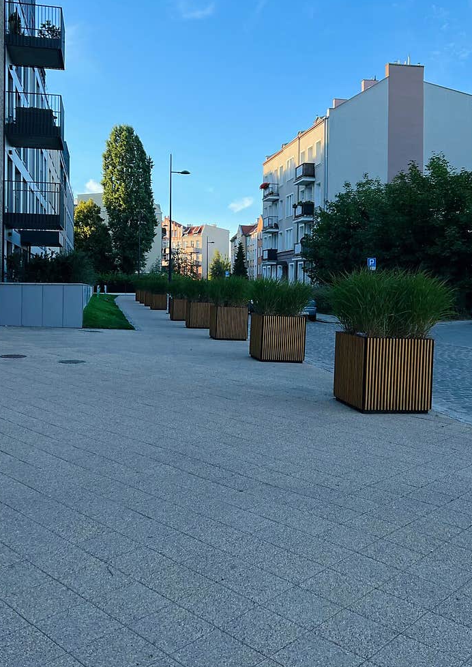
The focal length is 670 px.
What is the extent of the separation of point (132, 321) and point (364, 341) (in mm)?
19469

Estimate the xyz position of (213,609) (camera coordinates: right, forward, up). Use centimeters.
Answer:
(-11, 331, -133)

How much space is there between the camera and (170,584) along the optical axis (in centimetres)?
357

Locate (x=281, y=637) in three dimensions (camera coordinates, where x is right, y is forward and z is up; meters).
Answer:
(0.20, 3.07, -1.35)

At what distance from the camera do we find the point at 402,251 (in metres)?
36.8

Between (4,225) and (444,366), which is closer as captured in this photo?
(444,366)

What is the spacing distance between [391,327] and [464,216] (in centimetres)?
2766

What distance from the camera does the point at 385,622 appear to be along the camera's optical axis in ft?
10.6

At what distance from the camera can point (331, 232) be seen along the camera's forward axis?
138 feet

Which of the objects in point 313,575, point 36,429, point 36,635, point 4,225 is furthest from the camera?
point 4,225

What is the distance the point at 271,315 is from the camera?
1445 centimetres

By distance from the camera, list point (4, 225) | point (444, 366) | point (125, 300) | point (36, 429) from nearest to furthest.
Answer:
point (36, 429) → point (444, 366) → point (4, 225) → point (125, 300)

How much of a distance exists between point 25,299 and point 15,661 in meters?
21.1

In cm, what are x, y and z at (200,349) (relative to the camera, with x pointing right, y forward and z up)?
(-87, 1629, -37)

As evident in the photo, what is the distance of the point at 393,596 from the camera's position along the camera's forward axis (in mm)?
3508

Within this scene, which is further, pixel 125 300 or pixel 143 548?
pixel 125 300

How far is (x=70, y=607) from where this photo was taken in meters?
3.29

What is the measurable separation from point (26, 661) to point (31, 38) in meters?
24.6

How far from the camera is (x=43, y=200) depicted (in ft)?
127

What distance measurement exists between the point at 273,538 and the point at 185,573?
0.74 meters

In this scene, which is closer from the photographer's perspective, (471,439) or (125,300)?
(471,439)

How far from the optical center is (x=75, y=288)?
75.5 feet

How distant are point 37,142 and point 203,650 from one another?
25.1m
